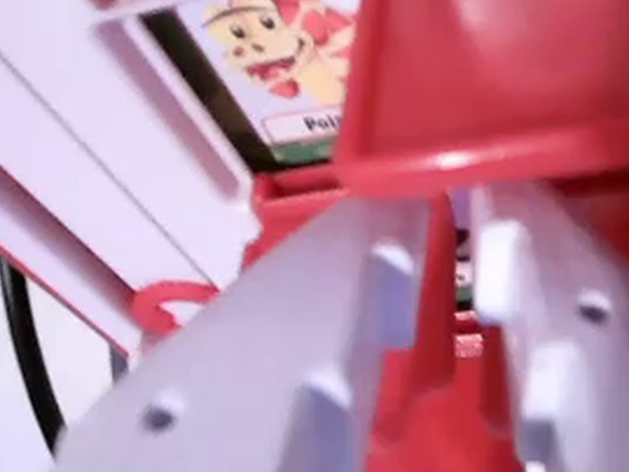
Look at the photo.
**Question:** Checking: how far is point (417, 92) from my camera right now, in cm?
**Answer:** 4.9 centimetres

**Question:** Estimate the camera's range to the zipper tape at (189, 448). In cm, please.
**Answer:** no zipper tape visible

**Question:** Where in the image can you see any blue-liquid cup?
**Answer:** not in this picture

**Question:** Looking at this photo, what's the depth of point (127, 318), in cm?
**Answer:** 13.5 centimetres

**Question:** How far is the cartoon card at (272, 50) from me, looking through this camera, in cm?
**Answer:** 9.1 centimetres

